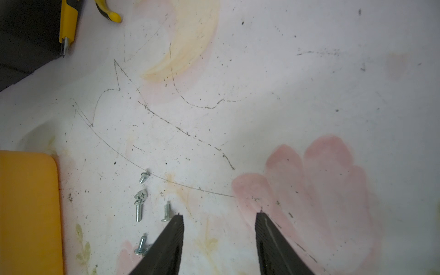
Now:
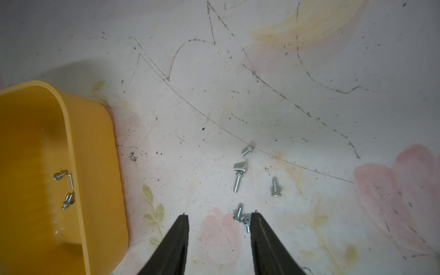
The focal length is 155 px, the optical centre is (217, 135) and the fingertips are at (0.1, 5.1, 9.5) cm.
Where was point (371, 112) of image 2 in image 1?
[236, 121]
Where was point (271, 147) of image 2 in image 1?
[163, 170]
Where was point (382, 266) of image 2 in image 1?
out of view
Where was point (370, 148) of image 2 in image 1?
[242, 157]
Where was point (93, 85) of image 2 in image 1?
[48, 140]
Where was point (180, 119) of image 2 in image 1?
[100, 157]
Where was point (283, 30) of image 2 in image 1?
[162, 67]
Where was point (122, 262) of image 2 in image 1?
out of view
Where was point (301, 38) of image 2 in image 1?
[175, 70]
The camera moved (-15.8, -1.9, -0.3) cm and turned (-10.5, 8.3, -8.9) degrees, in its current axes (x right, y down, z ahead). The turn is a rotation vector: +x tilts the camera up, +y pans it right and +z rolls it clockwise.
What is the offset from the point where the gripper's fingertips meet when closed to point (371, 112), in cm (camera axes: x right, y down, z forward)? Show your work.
Same point in image 1: (236, 121)
Lens distortion: small
With the camera's turn undone = (236, 121) rotated by (10.5, -8.3, 8.9) degrees = (218, 93)
Shift in x = 218 - 371 = -153 px
Pixels from centre = 218 - 217 = 1 px
Depth = (focal length * move right - pixels from centre * move ahead) / shift = (155 * (-15.8) - 1 * (-0.3)) / (-153) = (-2449 - (-0.3)) / (-153) = -2448.7 / (-153) = 16.0 cm
Right of the camera ≈ 16.0 cm
Down from the camera ≈ -2.1 cm
From the fingertips = (right, down, depth) - fingertips = (16.0, -2.1, 16.0) - (0.1, 5.1, 9.5) = (15.9, -7.2, 6.5) cm
Between the fingers? no
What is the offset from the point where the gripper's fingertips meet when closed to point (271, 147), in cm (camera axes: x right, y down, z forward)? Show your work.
Same point in image 1: (163, 170)
Lens distortion: small
With the camera's turn undone = (163, 170) rotated by (10.5, -8.3, 8.9) degrees = (135, 132)
Shift in x = 135 - 271 = -136 px
Pixels from centre = 135 - 217 = -82 px
Depth = (focal length * move right - pixels from centre * move ahead) / shift = (155 * (-15.8) - (-82) * (-0.3)) / (-136) = (-2449 - 24.6) / (-136) = -2473.6 / (-136) = 18.2 cm
Right of the camera = (x - centre x) * depth / focal length = (271 - 217) * 18.2 / 155 = 6.3 cm
Down from the camera = (y - centre y) * depth / focal length = (147 - 135) * 18.2 / 155 = 1.4 cm
From the fingertips = (right, down, depth) - fingertips = (6.3, 1.4, 18.2) - (0.1, 5.1, 9.5) = (6.2, -3.7, 8.7) cm
Between the fingers? no
